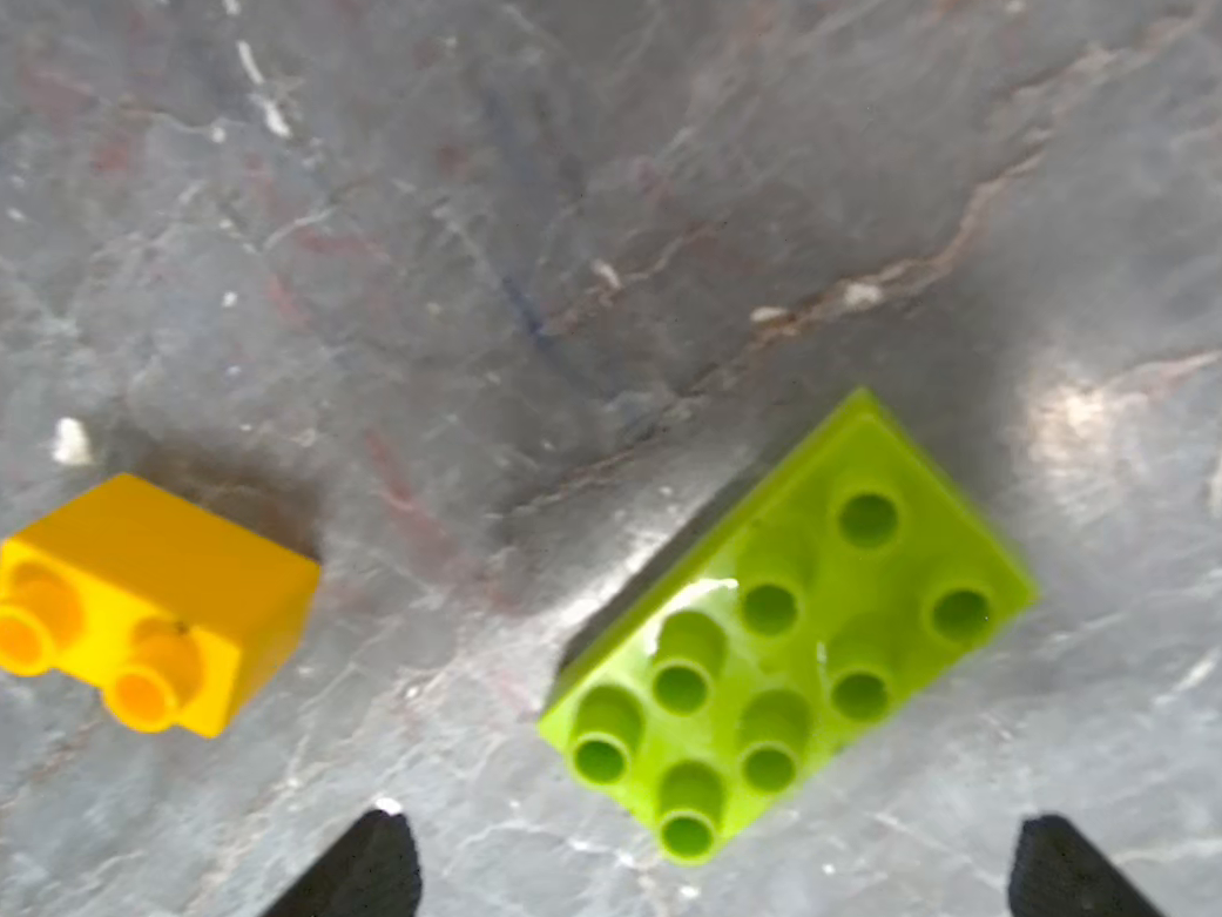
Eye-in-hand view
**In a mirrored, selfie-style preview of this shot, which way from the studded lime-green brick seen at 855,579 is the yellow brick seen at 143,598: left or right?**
right

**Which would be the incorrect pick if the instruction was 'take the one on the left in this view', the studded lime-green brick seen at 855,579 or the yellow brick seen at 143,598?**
the studded lime-green brick

